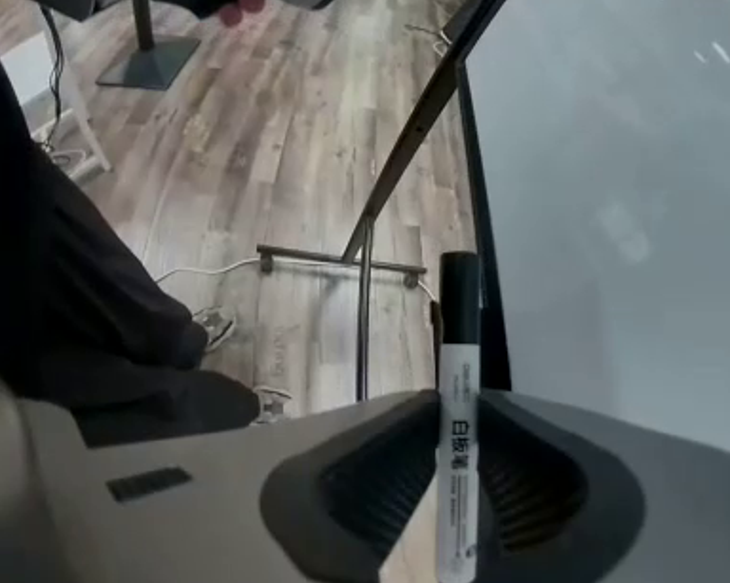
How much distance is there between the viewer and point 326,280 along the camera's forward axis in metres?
1.032

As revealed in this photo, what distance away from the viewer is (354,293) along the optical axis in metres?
1.044

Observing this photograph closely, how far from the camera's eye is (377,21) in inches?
62.18

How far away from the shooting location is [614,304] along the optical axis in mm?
95

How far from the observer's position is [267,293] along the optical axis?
97.8 centimetres

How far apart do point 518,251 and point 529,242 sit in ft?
0.039

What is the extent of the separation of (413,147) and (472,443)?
1.488 ft

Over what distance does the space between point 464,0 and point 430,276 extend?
3.399 meters

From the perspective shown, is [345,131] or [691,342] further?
[345,131]

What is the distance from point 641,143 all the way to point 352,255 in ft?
2.849

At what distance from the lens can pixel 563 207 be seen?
126 mm

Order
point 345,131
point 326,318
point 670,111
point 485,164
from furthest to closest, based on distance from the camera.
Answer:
point 345,131, point 326,318, point 485,164, point 670,111

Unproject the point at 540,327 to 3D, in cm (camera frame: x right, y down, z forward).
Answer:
(9.6, 2.3, 14.0)

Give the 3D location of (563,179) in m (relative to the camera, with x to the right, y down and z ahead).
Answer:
(0.108, -0.062, 0.126)

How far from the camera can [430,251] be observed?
1.178 meters

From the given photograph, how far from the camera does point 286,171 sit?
3.641 ft

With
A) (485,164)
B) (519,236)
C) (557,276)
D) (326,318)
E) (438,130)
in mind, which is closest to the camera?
(557,276)

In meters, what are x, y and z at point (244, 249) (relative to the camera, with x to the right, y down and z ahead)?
(-0.415, -0.133, 0.999)

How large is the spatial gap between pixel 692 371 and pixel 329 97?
158.6 cm

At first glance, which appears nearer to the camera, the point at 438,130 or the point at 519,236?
the point at 519,236

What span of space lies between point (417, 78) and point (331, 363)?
166.9cm

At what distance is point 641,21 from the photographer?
0.199ft

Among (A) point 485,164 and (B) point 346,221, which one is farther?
(B) point 346,221
